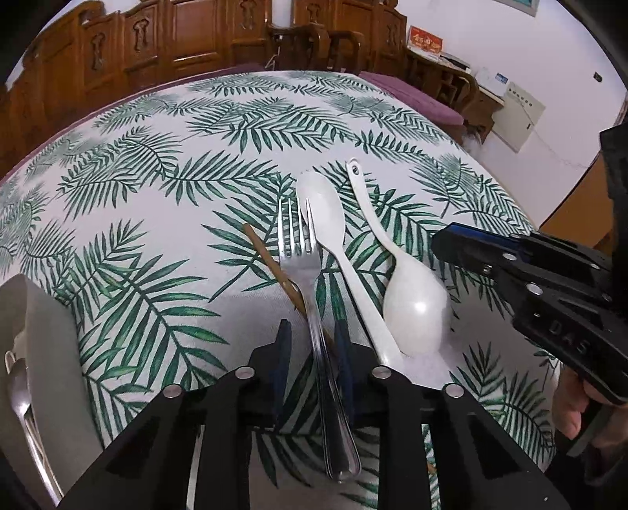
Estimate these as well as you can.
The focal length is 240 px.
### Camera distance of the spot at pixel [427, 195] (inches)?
approx. 8.9 in

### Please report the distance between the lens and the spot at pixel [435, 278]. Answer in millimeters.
approx. 145 mm

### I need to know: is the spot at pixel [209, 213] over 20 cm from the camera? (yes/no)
no

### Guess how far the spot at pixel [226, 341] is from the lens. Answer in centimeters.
approx. 12.5 cm

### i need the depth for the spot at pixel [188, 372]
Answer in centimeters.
approx. 11.2 cm

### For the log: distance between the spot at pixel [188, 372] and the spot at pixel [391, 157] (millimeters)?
approx. 284 mm

